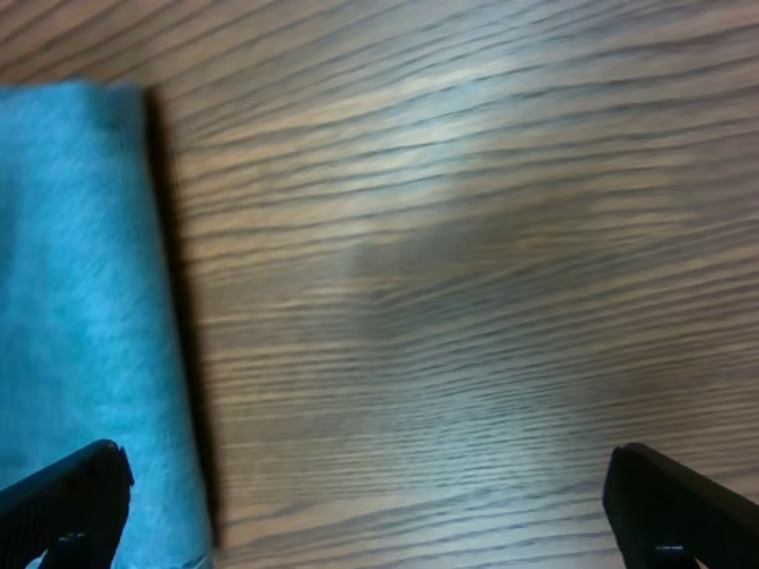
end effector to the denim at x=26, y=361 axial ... 12 centimeters
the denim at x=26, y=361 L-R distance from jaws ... left by 15 centimeters
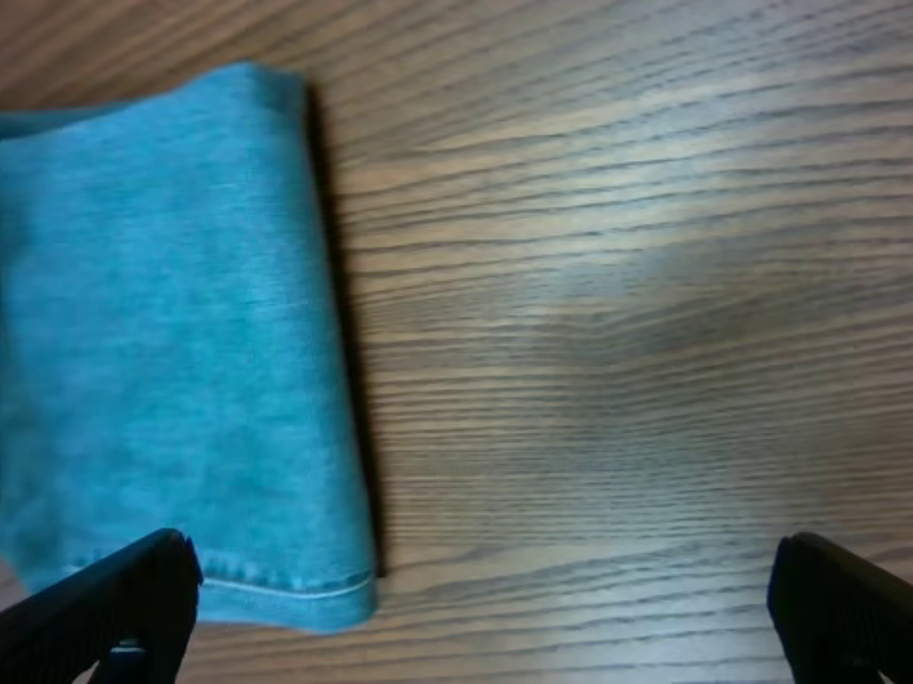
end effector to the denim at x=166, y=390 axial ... 15 centimeters
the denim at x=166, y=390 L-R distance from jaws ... left by 13 centimeters
